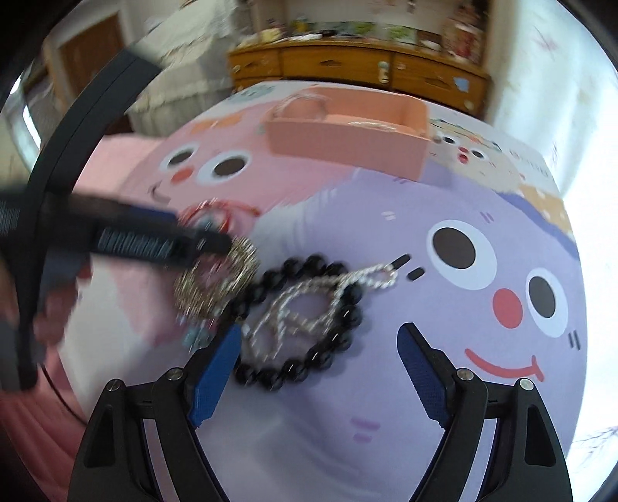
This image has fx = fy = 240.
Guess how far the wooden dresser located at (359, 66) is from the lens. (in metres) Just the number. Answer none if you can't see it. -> 0.861
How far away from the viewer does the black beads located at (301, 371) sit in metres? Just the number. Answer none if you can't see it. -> 0.151
